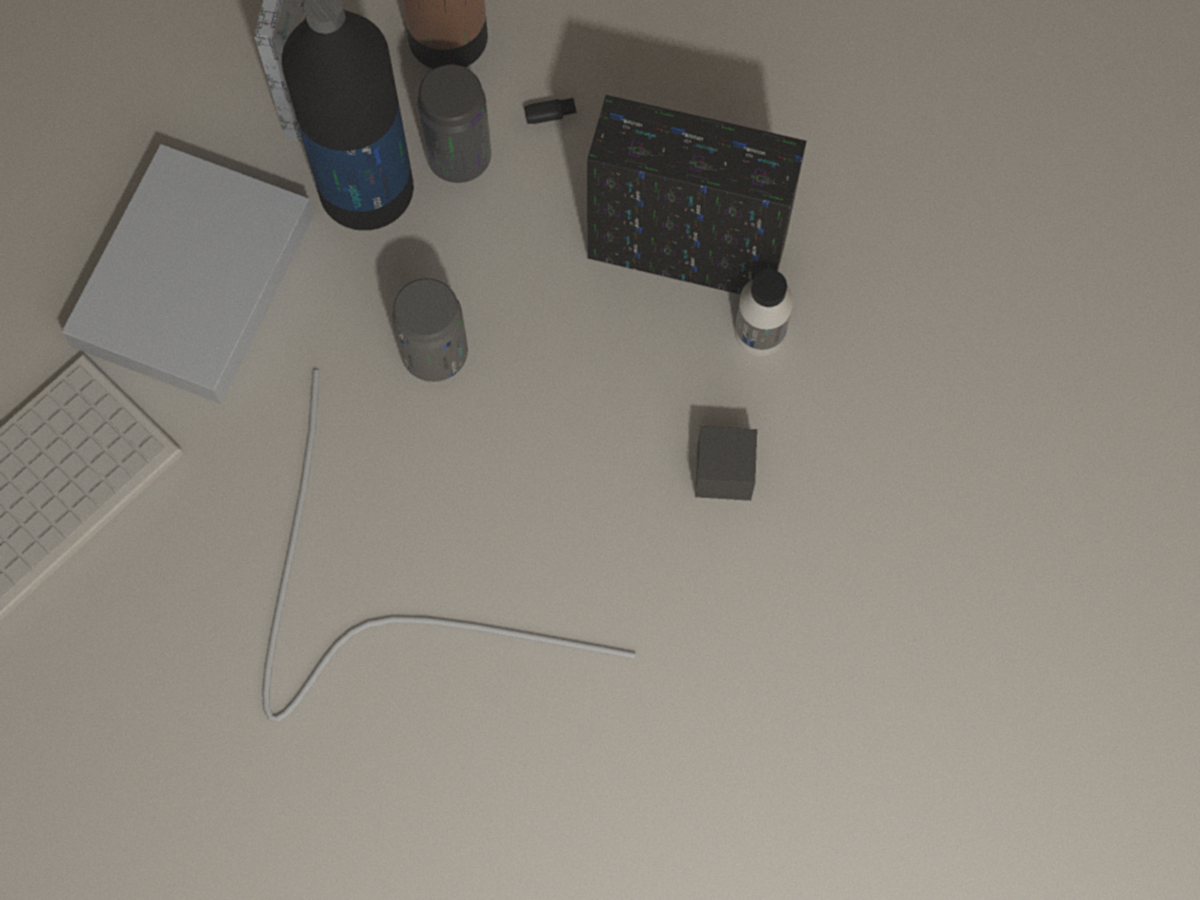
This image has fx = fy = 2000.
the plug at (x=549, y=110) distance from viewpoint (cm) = 186
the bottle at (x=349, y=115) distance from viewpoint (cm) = 163
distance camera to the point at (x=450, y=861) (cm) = 165
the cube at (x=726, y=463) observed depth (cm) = 171
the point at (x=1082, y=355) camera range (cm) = 180
